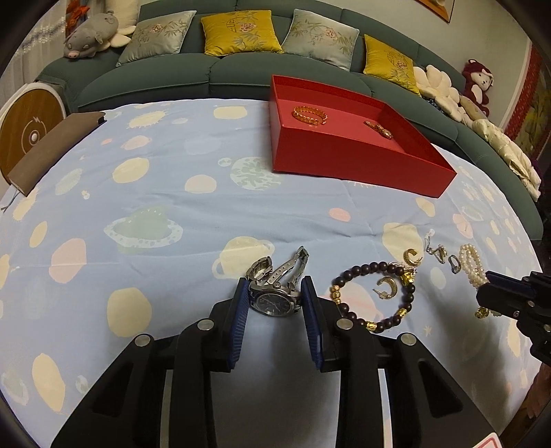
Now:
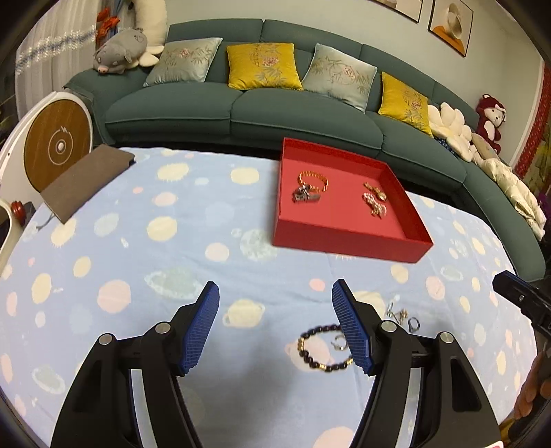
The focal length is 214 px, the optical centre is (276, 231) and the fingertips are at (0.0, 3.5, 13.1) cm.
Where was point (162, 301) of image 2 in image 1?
[126, 255]
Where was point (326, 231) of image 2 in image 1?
[342, 142]
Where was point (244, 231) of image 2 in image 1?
[235, 160]
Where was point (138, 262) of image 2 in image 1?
[100, 211]
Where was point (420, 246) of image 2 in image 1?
[445, 174]
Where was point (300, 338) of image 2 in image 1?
[333, 286]
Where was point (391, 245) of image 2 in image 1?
[415, 169]
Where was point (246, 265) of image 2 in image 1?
[241, 194]
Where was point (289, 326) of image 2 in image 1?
[313, 270]
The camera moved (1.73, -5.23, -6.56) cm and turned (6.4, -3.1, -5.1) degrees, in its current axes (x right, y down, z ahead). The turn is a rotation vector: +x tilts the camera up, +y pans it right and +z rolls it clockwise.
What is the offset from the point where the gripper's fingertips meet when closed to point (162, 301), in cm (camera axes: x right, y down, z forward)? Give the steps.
In image 1: (126, 255)
Lens distortion: too large to triangulate
Depth ≈ 19.5 cm
Right of the camera ≈ -12.1 cm
Down from the camera ≈ 7.4 cm
Offset = (right, down, depth) - fingertips = (-12.1, 7.4, 19.5) - (0.0, 3.5, 13.1) = (-12.1, 3.9, 6.4) cm
If I closed now, would that point be between the fingertips? no
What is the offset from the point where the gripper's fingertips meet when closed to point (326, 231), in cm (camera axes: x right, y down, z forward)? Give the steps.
In image 1: (342, 142)
Lens distortion: too large to triangulate
Depth ≈ 24.6 cm
Right of the camera = (x - centre x) × depth / focal length = (326 - 276) × 24.6 / 214 = 5.7 cm
Down from the camera = (y - centre y) × depth / focal length = (231 - 231) × 24.6 / 214 = 0.0 cm
Offset = (right, down, depth) - fingertips = (5.7, 0.0, 24.6) - (0.0, 3.5, 13.1) = (5.7, -3.5, 11.5) cm
If I closed now, would that point be between the fingertips? no
